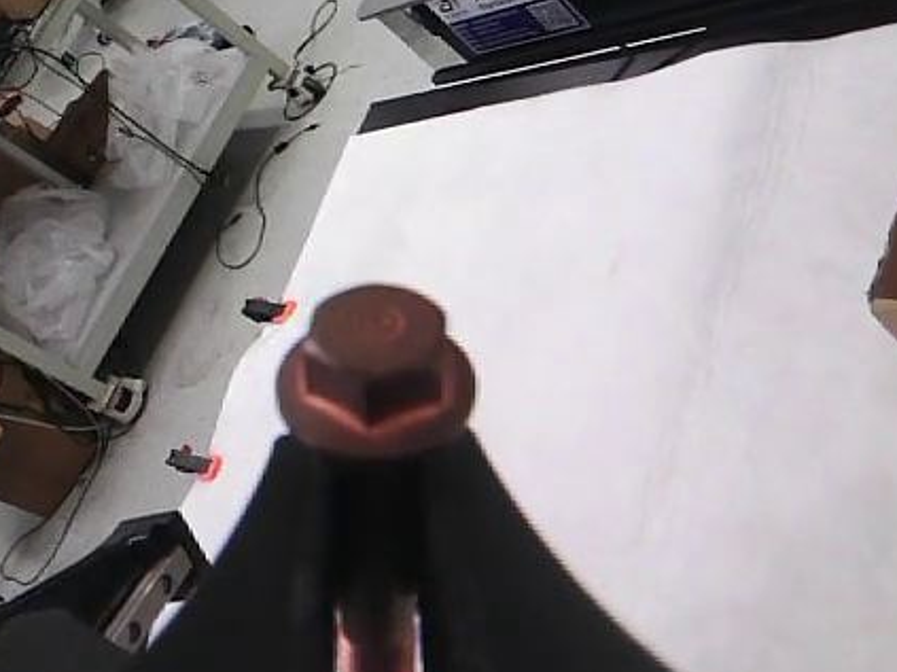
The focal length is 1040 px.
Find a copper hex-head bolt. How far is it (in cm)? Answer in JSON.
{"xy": [376, 386], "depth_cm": 9.2}
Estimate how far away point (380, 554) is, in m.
0.106
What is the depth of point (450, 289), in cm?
66.7
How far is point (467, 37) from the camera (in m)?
0.830
